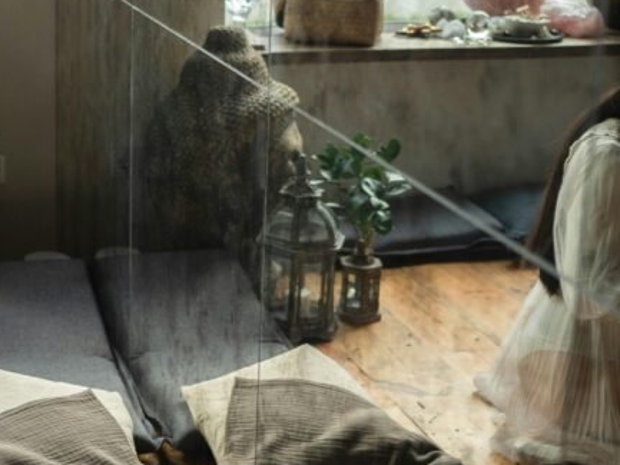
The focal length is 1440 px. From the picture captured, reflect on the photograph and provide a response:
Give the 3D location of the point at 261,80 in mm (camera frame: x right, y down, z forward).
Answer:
(-71, -222, 2108)

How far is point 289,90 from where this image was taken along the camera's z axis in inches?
77.2

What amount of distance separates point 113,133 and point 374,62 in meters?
1.74

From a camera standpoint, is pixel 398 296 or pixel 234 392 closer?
pixel 398 296

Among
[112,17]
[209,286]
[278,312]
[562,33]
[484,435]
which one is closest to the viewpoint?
[562,33]

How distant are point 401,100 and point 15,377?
5.94ft

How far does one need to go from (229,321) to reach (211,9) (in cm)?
52

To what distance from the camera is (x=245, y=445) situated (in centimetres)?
235

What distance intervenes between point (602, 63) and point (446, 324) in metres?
0.48

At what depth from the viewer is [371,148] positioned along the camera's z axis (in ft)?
5.52

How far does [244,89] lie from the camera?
7.26 ft

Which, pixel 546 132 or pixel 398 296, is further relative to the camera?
pixel 398 296

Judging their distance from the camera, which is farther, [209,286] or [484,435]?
[209,286]

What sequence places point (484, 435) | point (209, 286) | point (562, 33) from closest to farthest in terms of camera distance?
point (562, 33)
point (484, 435)
point (209, 286)

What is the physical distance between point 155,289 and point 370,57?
1.44m

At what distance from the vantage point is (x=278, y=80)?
201cm

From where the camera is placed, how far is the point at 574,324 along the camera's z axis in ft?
4.12

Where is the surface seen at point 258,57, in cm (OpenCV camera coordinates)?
(-7, -26, 211)

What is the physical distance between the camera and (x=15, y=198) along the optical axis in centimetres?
416

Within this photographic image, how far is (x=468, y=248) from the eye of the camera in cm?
148

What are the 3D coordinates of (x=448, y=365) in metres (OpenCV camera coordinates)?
(0.15, 0.14, 1.57)

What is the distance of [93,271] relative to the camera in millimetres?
3757

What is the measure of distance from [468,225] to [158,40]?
144 centimetres
